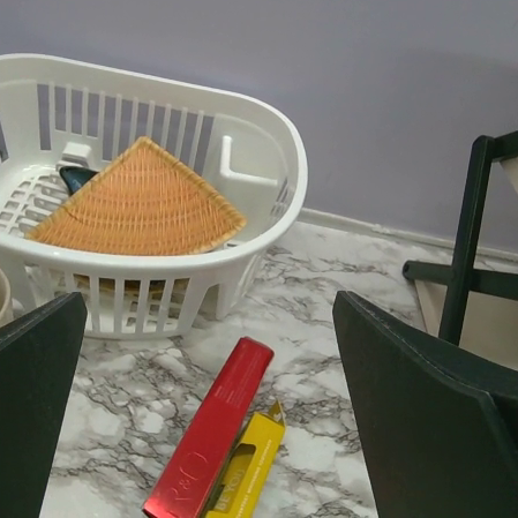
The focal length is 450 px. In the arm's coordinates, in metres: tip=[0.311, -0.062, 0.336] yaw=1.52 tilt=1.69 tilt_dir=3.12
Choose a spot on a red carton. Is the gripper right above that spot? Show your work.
Red carton: at (180, 495)
Where the gripper would land: below the image
Error right in the image: about 0.026 m
Error up in the image: about 0.028 m
Image right, in the arm's axes = (cos(yaw), sin(yaw)) = (cos(1.52), sin(1.52)) = (0.051, 0.999)
Image up, in the arm's axes = (-sin(yaw), cos(yaw)) = (-0.999, 0.051)
Move = error right * image right + error up * image up = 0.026 * (0.051, 0.999) + 0.028 * (-0.999, 0.051) = (-0.027, 0.027) m
Target = tip + move = (0.311, -0.062) + (-0.027, 0.027) = (0.284, -0.035) m
Length of the move = sqrt((-0.027)^2 + 0.027^2) = 0.038 m
Lined up (within 0.02 m)? 0.038 >= 0.02, so no
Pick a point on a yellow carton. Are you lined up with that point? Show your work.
Yellow carton: at (244, 477)
Where the gripper would land: below the image
Error right in the image: about 0.079 m
Error up in the image: about 0.049 m
Image right, in the arm's axes = (cos(yaw), sin(yaw)) = (cos(1.52), sin(1.52)) = (0.051, 0.999)
Image up, in the arm's axes = (-sin(yaw), cos(yaw)) = (-0.999, 0.051)
Move = error right * image right + error up * image up = 0.079 * (0.051, 0.999) + 0.049 * (-0.999, 0.051) = (-0.045, 0.081) m
Target = tip + move = (0.311, -0.062) + (-0.045, 0.081) = (0.266, 0.019) m
Length of the move = sqrt((-0.045)^2 + 0.081^2) = 0.093 m
Lined up (within 0.02 m)? 0.093 >= 0.02, so no
